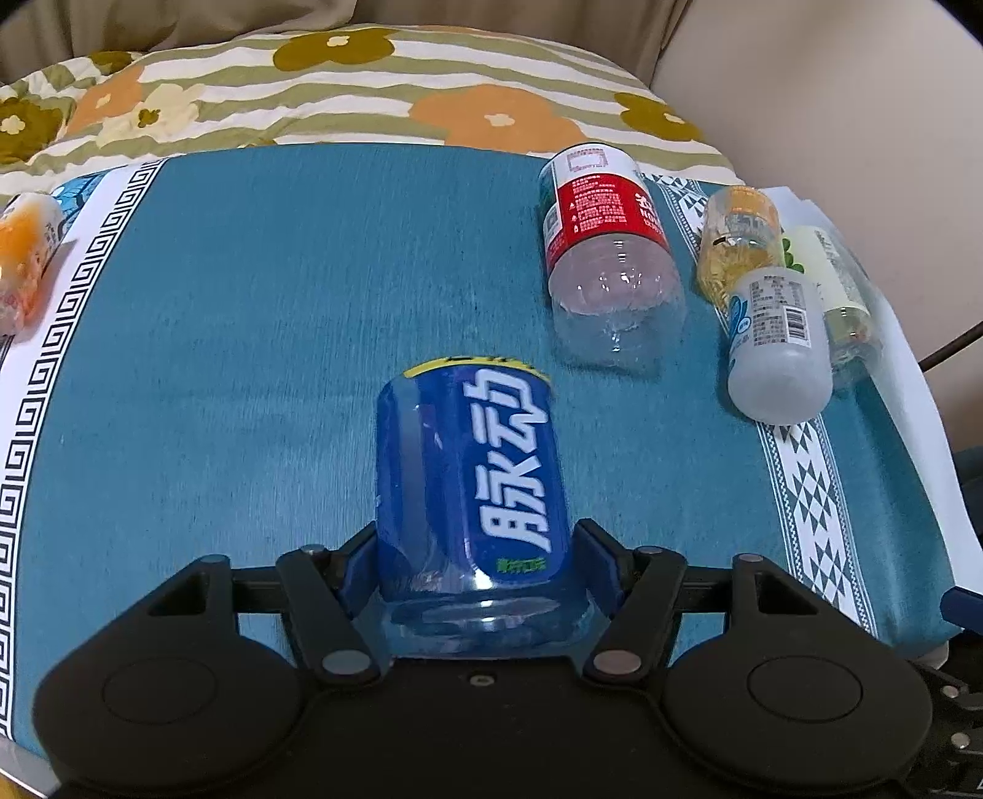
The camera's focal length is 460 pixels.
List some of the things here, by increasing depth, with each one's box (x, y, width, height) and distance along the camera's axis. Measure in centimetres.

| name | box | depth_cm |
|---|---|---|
| white plastic bottle | [540, 143, 145, 228] | 18.5 |
| white plastic bottle | [727, 267, 105, 158] | 18.6 |
| clear bottle with yellow liquid | [697, 186, 87, 126] | 21.9 |
| striped floral cushion | [0, 26, 736, 175] | 66.5 |

